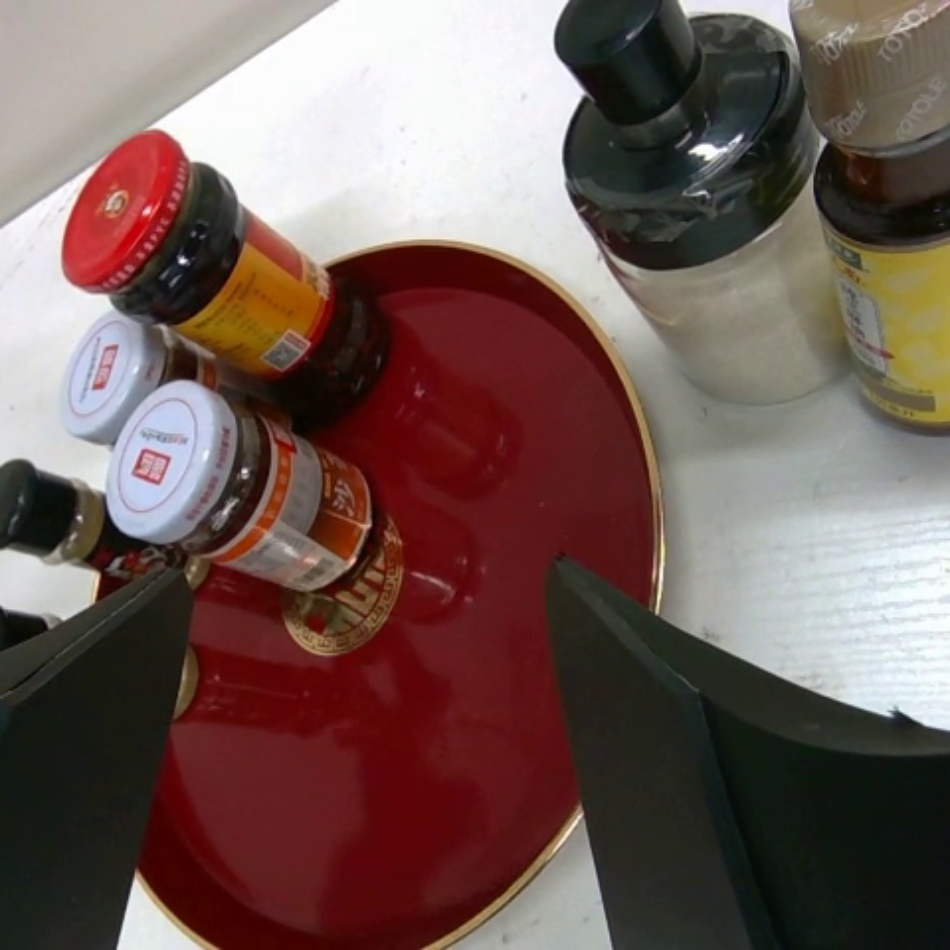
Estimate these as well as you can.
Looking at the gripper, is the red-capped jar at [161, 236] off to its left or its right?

left

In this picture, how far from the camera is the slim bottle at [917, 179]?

approximately 14 centimetres

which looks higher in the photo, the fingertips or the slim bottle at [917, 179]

the slim bottle at [917, 179]

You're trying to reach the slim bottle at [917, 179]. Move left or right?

right

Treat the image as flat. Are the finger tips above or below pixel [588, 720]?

above

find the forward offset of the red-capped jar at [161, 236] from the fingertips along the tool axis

approximately 16 centimetres

